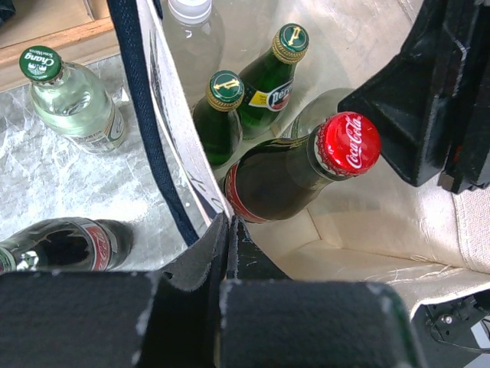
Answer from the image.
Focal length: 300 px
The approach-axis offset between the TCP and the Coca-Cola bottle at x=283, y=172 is 1.3 in.
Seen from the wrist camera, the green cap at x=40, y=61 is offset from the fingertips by 5.6 in to the left.
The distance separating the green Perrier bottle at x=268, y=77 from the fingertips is 6.9 in.
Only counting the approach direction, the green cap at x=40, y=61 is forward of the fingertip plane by 4.7 in.
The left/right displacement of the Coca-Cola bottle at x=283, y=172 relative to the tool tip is 1.1 in to the right.
